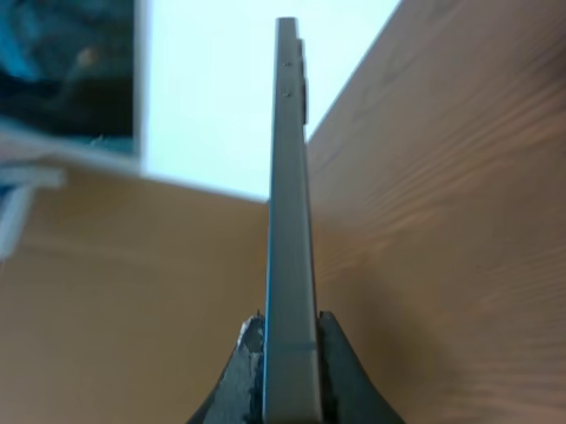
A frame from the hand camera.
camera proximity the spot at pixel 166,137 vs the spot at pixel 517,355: The spot at pixel 517,355.
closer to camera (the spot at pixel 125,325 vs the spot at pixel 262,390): The spot at pixel 262,390.
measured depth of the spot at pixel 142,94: 77.3 cm.
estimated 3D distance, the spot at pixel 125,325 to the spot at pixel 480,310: 78.3 cm.
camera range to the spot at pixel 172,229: 100.4 cm.
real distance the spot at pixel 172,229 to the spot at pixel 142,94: 36.6 cm.
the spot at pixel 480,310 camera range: 30.4 cm.
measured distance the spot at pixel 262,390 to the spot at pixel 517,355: 27.3 cm.
